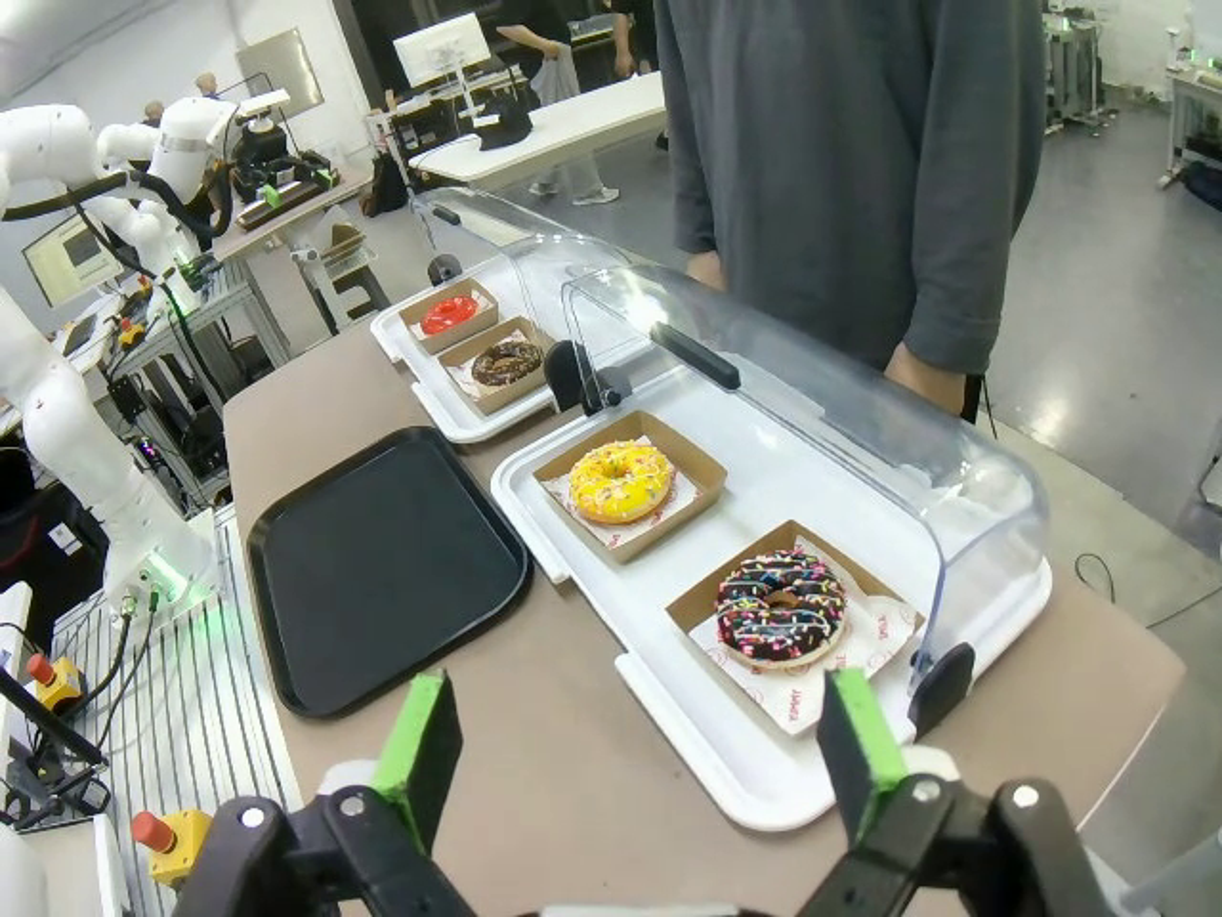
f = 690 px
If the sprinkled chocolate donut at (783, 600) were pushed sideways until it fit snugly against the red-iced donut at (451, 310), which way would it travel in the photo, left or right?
left
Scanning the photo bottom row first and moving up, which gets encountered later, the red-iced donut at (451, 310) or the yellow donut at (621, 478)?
the red-iced donut
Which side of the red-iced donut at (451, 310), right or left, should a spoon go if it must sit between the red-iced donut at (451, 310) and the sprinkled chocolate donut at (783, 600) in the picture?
right
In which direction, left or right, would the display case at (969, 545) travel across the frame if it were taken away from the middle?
right
